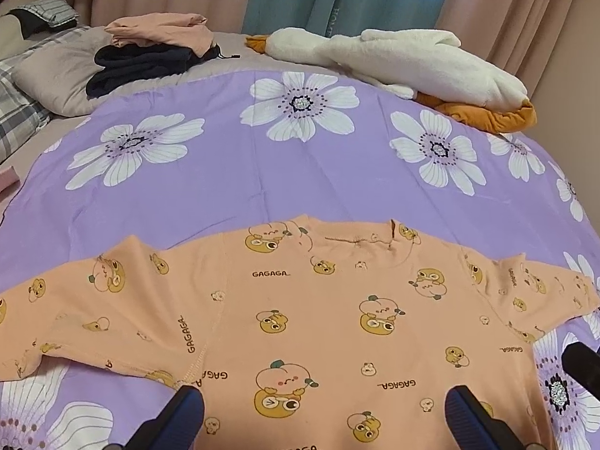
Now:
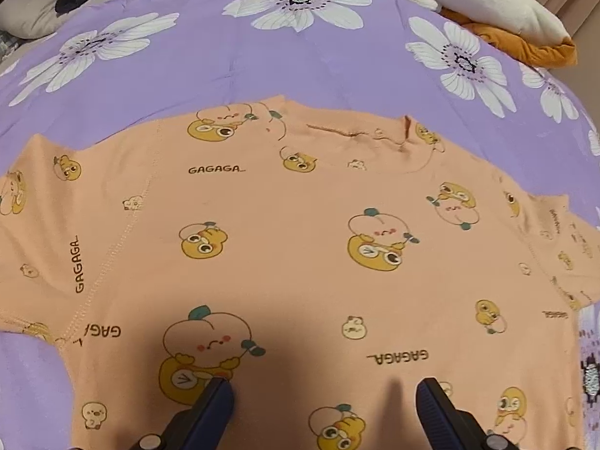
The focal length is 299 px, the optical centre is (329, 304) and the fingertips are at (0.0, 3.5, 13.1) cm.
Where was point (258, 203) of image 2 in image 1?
[302, 297]
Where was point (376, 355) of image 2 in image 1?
[383, 384]
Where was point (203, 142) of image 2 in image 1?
[258, 253]
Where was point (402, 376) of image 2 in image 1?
[400, 395]
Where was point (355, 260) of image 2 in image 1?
[365, 329]
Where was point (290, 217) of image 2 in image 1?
[323, 305]
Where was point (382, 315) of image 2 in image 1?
[384, 361]
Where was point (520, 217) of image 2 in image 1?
[482, 282]
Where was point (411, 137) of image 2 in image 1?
[396, 236]
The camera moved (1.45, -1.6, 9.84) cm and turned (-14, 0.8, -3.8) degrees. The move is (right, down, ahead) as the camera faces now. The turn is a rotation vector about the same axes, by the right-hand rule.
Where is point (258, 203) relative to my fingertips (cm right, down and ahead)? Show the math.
Same point in image 1: (302, 297)
Lens distortion: too large to triangulate
Estimated depth ≈ 15.3 cm
Right of the camera ≈ -3.9 cm
Down from the camera ≈ -5.5 cm
From the fingertips = (right, down, depth) - fingertips = (-3.9, -5.5, 15.3) - (0.0, 3.5, 13.1) = (-3.9, -9.0, 2.2) cm
Would the fingertips close on that exact spot? no
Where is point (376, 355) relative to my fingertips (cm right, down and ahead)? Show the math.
Same point in image 1: (383, 384)
Lens distortion: small
Corrected for the turn = (383, 384) rotated by (14, -0.8, 3.8) degrees = (374, 312)
Disparity in y = 312 - 355 = -43 px
Pixels from centre = 312 - 304 = 8 px
Depth = (focal length * move down - pixels from centre * move ahead) / disparity = (299 * (-1.6) - 8 * 9.84) / (-43) = (-478.4 - 78.72) / (-43) = -557.12 / (-43) = 13.0 cm
Right of the camera = (x - centre x) * depth / focal length = (376 - 329) * 13.0 / 299 = 2.0 cm
Down from the camera = (y - centre y) * depth / focal length = (355 - 304) * 13.0 / 299 = 2.2 cm
From the fingertips = (right, down, depth) - fingertips = (2.0, 2.2, 13.0) - (0.0, 3.5, 13.1) = (2.0, -1.3, -0.1) cm
Would the fingertips close on that exact spot? maybe
